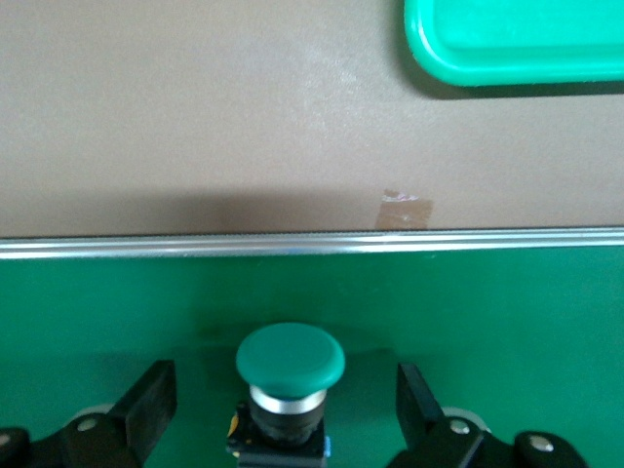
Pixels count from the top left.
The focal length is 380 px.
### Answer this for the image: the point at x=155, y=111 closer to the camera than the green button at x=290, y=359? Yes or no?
no

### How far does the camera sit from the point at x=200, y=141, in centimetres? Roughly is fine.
Somewhere near 20 centimetres.

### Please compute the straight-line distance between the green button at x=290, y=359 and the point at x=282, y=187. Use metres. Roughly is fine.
About 0.11 metres apart.

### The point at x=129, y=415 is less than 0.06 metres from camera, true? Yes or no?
no

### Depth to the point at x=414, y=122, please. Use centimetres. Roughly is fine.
Depth: 20 centimetres.

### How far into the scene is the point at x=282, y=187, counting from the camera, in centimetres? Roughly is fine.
Estimated at 21 centimetres.

